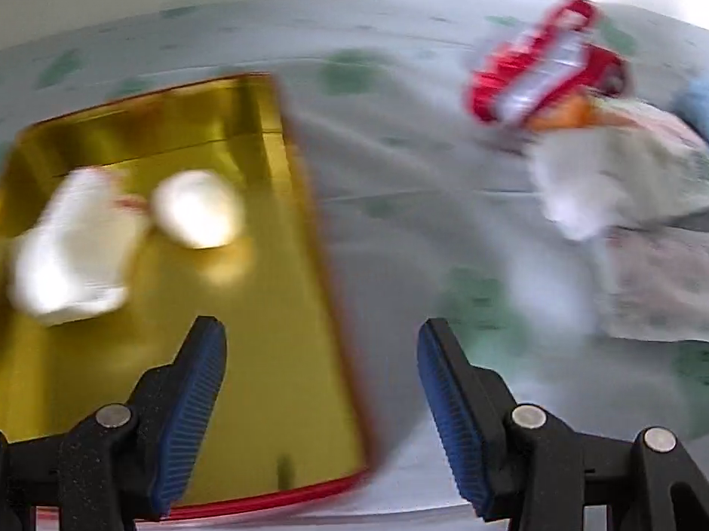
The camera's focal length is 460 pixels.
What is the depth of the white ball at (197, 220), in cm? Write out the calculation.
Actual span ≈ 4.3 cm
Edges: (197, 169), (197, 249)
Span in pixels = 249 − 169 = 80 px
Distance = focal length × actual span ÷ span in pixels = 460 × 4.3 ÷ 80 = 24.7 cm
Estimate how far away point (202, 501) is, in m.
0.156
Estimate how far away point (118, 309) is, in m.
0.225
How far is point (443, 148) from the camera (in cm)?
29.4
